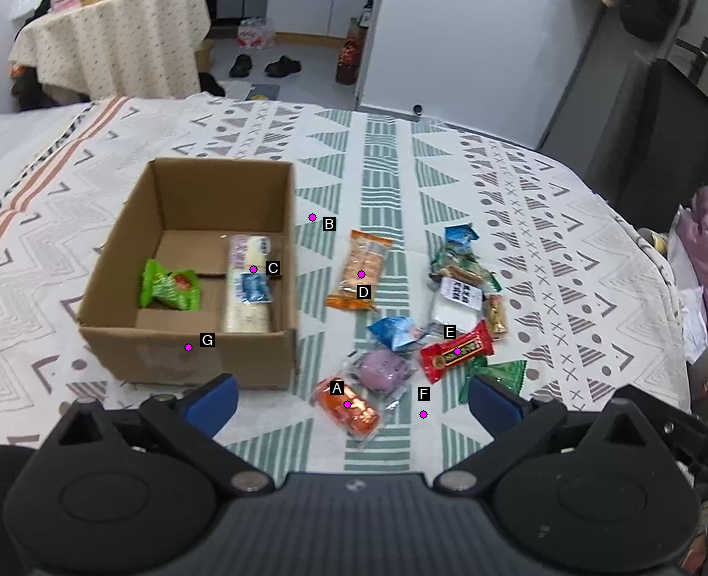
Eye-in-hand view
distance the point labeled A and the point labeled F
~7 cm
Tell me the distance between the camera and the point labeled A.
27 cm from the camera.
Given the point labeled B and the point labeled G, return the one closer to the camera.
Closer: the point labeled G
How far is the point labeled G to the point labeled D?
Around 20 cm.
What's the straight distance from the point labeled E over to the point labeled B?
About 24 cm.
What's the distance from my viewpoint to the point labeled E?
I'd say 31 cm.
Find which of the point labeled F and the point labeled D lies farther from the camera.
It's the point labeled D.
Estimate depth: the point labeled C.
Approximately 31 cm.
